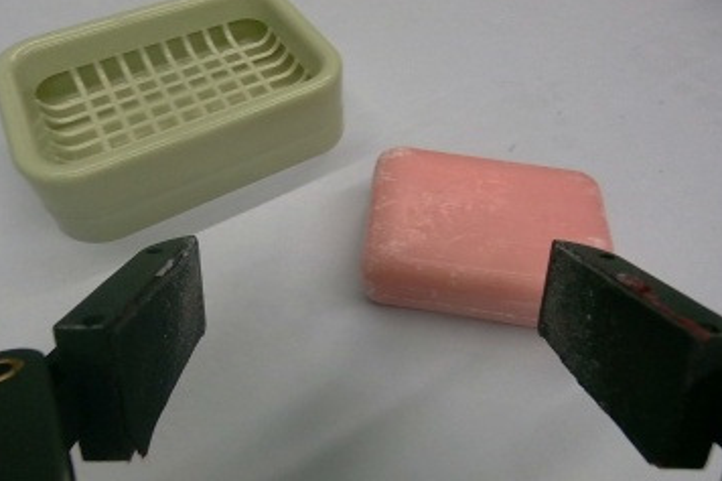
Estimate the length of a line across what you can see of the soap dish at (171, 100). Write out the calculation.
Real span ≈ 11.7 cm
Opposite edges: (12, 156), (339, 62)
Span in pixels = sqrt((339 - 12)^2 + (156 - 62)^2) = 340 px
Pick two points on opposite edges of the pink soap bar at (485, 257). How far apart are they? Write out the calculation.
Real span ≈ 5.2 cm
Opposite edges: (477, 316), (499, 162)
Span in pixels = sqrt((499 - 477)^2 + (316 - 162)^2) = 156 px
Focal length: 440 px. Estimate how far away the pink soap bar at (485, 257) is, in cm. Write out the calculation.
Depth = focal length * real span / span in pixels = 440 * 5.2 / 156 = 14.7 cm
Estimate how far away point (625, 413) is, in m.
0.071
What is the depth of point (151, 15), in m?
0.185
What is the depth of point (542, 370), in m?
0.142
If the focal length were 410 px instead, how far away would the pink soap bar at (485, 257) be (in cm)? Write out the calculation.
Depth = focal length * real span / span in pixels = 410 * 5.2 / 156 = 13.7 cm
